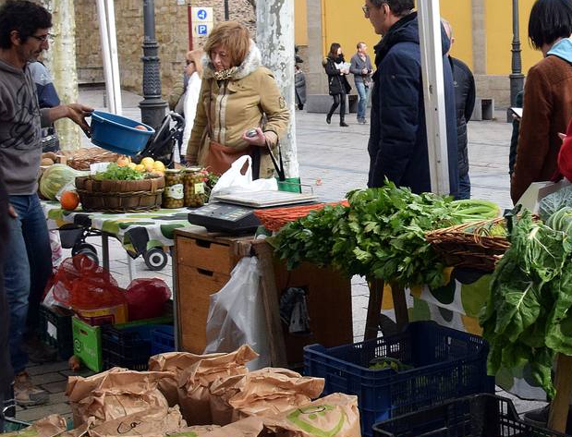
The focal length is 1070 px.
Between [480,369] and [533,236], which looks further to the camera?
[480,369]

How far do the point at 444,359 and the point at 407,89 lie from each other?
1.63 metres

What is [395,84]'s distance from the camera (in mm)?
5210

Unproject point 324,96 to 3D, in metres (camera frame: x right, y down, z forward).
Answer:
(1.07, -3.37, 29.81)

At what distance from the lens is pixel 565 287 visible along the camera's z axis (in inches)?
116

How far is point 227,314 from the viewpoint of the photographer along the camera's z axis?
4.77m

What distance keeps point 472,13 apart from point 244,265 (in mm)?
24600

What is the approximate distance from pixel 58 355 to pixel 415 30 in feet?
9.79

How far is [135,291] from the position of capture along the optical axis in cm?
606

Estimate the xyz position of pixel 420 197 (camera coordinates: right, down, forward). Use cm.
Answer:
(53, -8, 422)

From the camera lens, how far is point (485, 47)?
1096 inches

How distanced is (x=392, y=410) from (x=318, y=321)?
1.34 metres

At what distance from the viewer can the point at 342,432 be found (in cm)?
262

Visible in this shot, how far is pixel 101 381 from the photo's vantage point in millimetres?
2832

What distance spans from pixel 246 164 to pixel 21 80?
4.09 feet

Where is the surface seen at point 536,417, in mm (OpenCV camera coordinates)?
(1003, 796, 4287)

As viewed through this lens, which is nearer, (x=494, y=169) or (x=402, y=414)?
(x=402, y=414)

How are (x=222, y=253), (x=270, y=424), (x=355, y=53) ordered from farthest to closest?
(x=355, y=53) > (x=222, y=253) > (x=270, y=424)

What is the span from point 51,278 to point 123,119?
1157 millimetres

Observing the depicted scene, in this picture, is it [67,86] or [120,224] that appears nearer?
[120,224]

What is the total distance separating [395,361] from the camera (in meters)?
4.14

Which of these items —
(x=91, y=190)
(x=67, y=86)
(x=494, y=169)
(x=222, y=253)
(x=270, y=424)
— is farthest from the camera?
(x=67, y=86)

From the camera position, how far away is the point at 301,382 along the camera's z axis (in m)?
2.90
